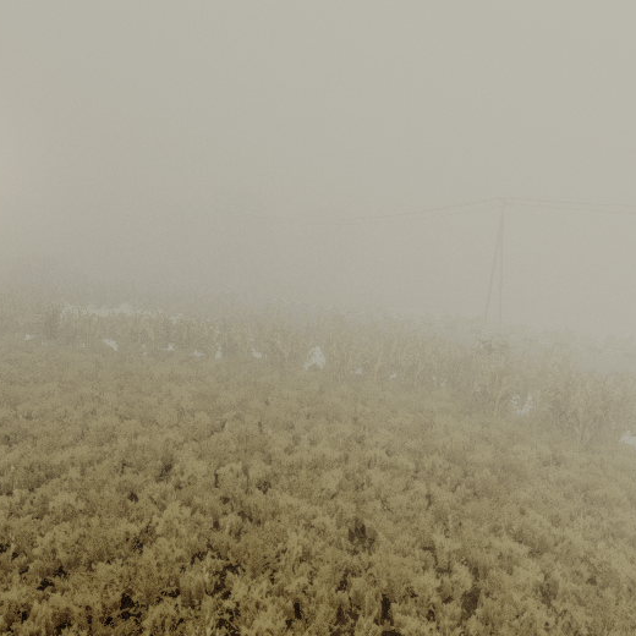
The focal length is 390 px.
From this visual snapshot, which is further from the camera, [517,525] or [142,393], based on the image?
[142,393]

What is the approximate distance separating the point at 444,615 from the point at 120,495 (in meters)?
5.73

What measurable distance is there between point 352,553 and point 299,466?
2.49 m

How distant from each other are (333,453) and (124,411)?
6.12 metres

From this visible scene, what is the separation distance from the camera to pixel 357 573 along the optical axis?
5.70m

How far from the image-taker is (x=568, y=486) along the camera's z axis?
27.0 ft

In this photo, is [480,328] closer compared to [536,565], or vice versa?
[536,565]

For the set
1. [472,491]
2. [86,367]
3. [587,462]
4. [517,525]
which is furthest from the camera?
[86,367]

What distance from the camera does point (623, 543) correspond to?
598 centimetres

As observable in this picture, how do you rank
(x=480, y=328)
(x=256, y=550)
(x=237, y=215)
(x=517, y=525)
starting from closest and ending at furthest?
(x=256, y=550) → (x=517, y=525) → (x=480, y=328) → (x=237, y=215)

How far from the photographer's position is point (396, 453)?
378 inches

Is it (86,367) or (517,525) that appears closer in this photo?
(517,525)

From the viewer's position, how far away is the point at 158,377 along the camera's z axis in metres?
14.6

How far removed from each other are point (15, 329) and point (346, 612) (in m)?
23.3

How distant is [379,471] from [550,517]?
3.42m

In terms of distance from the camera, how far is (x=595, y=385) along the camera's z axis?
13202mm

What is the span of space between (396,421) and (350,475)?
9.66 ft

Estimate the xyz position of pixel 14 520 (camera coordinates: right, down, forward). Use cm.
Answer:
(-477, 321, 618)

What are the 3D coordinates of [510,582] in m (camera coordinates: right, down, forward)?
(2.70, 3.72, 5.13)

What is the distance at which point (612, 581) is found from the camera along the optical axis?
18.2 feet

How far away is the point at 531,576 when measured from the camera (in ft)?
17.4

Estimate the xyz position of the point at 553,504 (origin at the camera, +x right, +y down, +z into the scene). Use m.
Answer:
(4.75, 3.78, 7.44)
